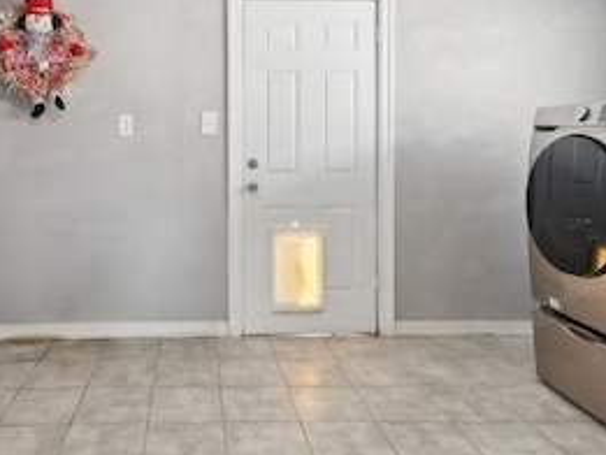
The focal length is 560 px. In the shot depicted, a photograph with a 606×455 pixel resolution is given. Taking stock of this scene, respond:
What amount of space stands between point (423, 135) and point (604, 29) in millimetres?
1179

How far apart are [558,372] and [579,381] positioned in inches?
5.4

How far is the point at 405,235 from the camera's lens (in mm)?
3425

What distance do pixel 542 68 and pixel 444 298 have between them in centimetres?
142

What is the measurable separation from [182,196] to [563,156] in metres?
1.84

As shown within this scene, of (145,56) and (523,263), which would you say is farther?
(523,263)

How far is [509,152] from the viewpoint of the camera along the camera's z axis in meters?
3.44

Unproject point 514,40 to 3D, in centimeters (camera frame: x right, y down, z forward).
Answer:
(116, -109, 335)

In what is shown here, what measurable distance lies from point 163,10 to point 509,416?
8.24 feet

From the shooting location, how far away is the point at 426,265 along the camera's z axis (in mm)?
3473

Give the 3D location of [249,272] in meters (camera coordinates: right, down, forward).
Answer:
(-0.33, 0.23, 3.27)

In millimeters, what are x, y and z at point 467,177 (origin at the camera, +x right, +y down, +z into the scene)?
(892, -319, 3423)

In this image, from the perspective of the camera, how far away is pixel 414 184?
338 cm

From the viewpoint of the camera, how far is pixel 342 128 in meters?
3.25

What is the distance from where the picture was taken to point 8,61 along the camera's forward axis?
2.64 metres

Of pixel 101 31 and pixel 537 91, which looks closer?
pixel 101 31

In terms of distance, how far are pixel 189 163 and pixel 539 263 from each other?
1.76 m

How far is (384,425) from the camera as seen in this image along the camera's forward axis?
2.45 metres

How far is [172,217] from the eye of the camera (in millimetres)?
3148

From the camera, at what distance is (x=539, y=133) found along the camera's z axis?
2674mm

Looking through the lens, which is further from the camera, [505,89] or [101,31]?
[505,89]
